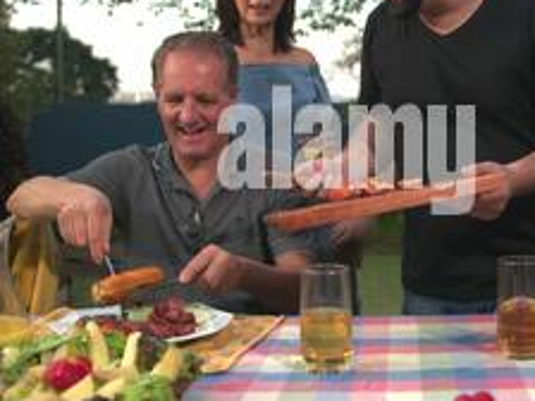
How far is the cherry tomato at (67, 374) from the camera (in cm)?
175.2
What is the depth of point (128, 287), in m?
2.455
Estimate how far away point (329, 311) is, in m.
2.229
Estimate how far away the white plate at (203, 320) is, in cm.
250.4
